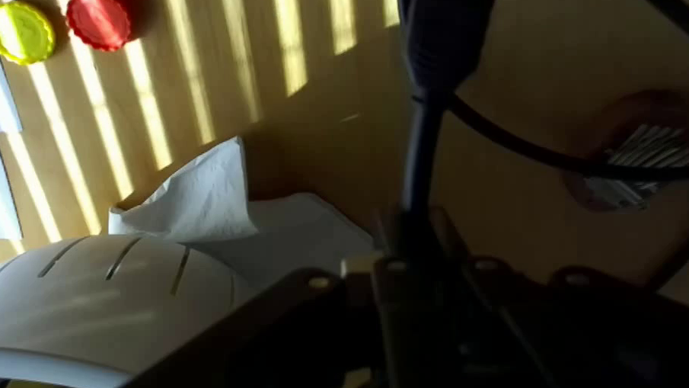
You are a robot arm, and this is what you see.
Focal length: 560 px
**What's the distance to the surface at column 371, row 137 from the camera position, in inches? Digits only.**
12.1

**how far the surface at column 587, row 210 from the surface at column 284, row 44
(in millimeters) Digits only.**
200

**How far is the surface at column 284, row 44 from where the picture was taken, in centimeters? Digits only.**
27.8

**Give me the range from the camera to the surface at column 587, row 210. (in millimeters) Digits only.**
336

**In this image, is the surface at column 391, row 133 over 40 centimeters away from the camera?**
no

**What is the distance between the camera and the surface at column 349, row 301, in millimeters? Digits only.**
123

